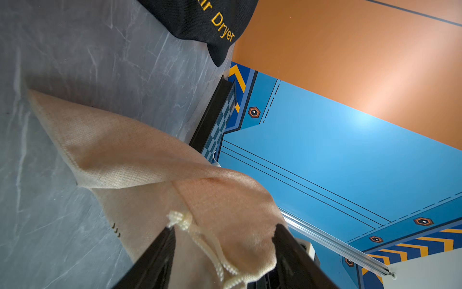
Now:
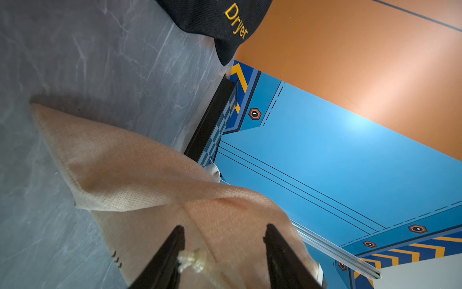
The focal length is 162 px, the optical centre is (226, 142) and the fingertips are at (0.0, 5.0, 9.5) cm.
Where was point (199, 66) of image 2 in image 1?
[196, 68]
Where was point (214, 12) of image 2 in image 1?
[202, 20]
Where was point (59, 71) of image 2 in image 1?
[77, 76]
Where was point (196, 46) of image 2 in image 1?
[192, 50]
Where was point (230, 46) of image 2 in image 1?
[220, 49]
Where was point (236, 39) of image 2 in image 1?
[224, 43]
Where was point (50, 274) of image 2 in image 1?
[71, 250]
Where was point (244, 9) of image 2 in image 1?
[228, 16]
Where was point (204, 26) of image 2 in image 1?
[195, 33]
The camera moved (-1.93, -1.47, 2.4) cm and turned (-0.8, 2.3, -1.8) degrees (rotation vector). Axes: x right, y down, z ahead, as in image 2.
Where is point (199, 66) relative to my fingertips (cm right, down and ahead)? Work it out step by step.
Match in image 1: (196, 68)
Lens distortion: small
Corrected for the turn = (196, 68) rotated by (0.8, -2.3, 1.8) degrees = (191, 64)
Disparity in x = 191 - 199 = -8 px, too small to triangulate
Depth ~ 27.9 cm
Right of the camera ~ -4.5 cm
Down from the camera ~ -12.2 cm
Offset = (right, down, depth) - fingertips = (-4.5, -12.2, 27.9) - (0.0, 5.0, 9.5) = (-4.5, -17.2, 18.4) cm
Is that point where the fingertips would close? no
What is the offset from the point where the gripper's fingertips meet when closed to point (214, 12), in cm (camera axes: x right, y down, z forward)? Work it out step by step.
Match in image 1: (202, 20)
Lens distortion: small
Corrected for the turn = (202, 20) rotated by (0.8, -2.3, 1.8) degrees = (199, 15)
Disparity in x = 199 - 214 = -15 px
Pixels from centre = 199 - 226 = -27 px
Depth = (focal length * move right - pixels from centre * move ahead) / disparity = (162 * (-1.93) - (-27) * 2.4) / (-15) = (-312.66 - (-64.8)) / (-15) = -247.86 / (-15) = 16.5 cm
Right of the camera ~ -1.1 cm
Down from the camera ~ -12.4 cm
Offset = (right, down, depth) - fingertips = (-1.1, -12.4, 16.5) - (0.0, 5.0, 9.5) = (-1.1, -17.4, 7.0) cm
Is that point where the fingertips would close? no
